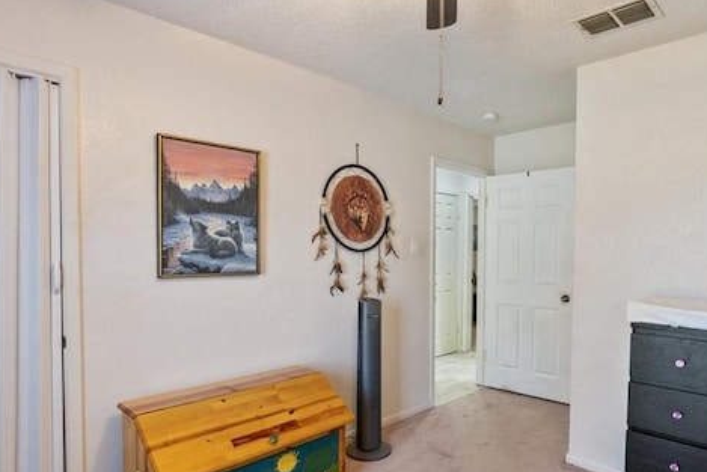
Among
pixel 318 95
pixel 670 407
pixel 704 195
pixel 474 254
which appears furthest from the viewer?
pixel 474 254

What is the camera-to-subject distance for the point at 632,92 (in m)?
2.53

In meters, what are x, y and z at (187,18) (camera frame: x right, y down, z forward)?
(-0.78, -1.02, 2.36)

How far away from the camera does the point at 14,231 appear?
6.58ft

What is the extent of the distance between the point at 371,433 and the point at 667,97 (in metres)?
2.58

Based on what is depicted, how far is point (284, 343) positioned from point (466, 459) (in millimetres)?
1359

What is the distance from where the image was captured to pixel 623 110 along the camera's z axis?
8.39 ft

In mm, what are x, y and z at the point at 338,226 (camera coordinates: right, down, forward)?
(-90, -52, 3094)

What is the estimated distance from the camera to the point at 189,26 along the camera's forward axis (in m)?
2.45

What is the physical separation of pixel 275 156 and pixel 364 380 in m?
1.49

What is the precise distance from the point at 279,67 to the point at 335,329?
1646 mm

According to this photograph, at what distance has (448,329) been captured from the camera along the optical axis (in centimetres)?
571

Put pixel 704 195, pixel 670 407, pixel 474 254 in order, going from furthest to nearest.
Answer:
pixel 474 254, pixel 704 195, pixel 670 407

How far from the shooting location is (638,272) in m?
2.46

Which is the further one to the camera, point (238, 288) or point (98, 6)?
point (238, 288)

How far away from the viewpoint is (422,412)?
3.63m

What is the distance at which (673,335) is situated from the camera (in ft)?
6.21

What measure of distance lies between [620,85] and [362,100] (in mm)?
1597

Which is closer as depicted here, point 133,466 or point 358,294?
point 133,466

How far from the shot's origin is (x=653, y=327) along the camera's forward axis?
195 centimetres

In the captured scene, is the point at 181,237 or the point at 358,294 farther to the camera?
the point at 358,294

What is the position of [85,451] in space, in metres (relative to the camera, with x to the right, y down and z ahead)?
(-1.19, 0.97, 2.11)

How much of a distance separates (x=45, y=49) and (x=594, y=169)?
9.08 ft
